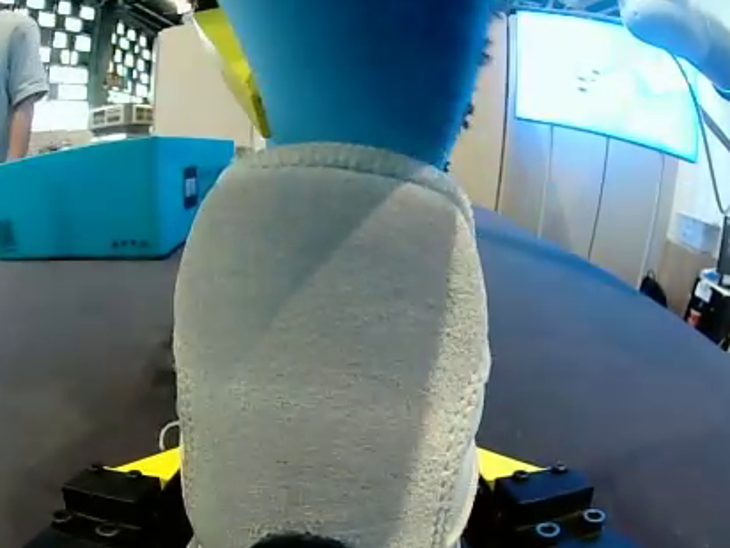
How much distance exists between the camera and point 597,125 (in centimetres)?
155.5

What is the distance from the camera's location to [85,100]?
4133mm

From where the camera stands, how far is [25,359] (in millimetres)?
170

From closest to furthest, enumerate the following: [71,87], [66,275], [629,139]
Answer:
[66,275] < [629,139] < [71,87]

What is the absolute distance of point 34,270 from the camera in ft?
1.061

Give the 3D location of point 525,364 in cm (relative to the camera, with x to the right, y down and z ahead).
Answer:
(11.2, 6.0, 23.8)

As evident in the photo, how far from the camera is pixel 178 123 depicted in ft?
7.581

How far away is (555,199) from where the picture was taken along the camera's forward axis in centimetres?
220.8

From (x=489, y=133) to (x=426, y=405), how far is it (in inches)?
90.39

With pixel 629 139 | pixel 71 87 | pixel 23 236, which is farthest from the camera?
pixel 71 87

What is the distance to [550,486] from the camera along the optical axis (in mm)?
65

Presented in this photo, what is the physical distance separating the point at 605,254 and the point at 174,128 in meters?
3.201

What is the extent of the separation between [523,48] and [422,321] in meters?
2.237

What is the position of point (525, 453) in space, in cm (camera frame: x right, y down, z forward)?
(8.0, 8.5, 15.6)

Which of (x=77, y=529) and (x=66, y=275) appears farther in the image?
(x=66, y=275)

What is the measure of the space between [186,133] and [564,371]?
108.05 inches

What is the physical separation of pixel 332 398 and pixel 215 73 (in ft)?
9.064

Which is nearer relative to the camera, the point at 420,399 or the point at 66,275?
the point at 420,399

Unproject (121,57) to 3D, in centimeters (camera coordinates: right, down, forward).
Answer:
(-376.9, -362.4, 434.8)

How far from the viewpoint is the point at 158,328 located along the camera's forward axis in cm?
23.7

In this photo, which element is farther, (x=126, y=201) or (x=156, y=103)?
(x=156, y=103)

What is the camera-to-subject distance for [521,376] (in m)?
0.222

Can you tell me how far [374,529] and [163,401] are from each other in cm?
15.7
